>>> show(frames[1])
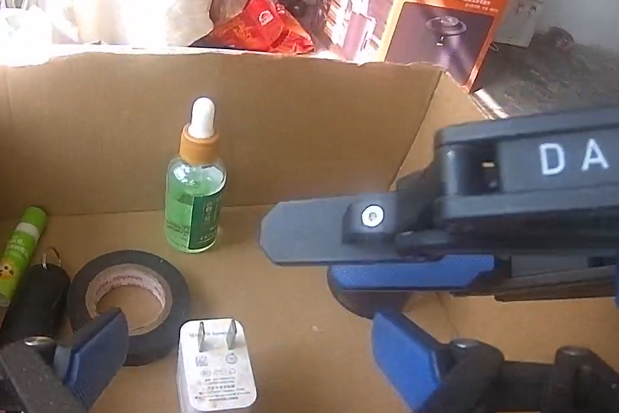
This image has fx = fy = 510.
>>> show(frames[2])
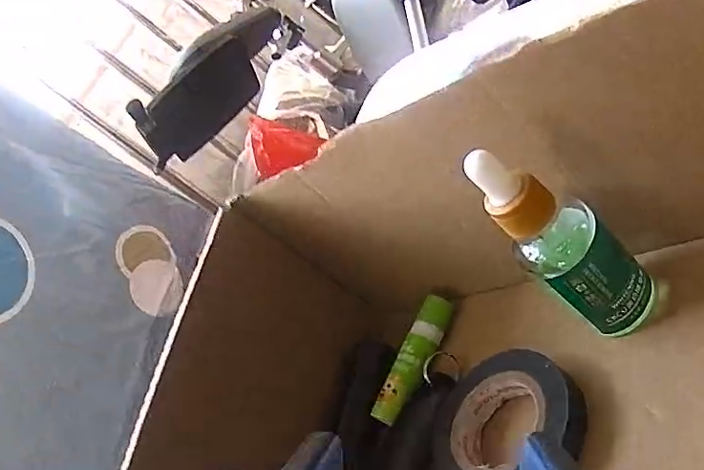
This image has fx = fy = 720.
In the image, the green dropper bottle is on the right.
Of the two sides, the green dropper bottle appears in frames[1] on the left.
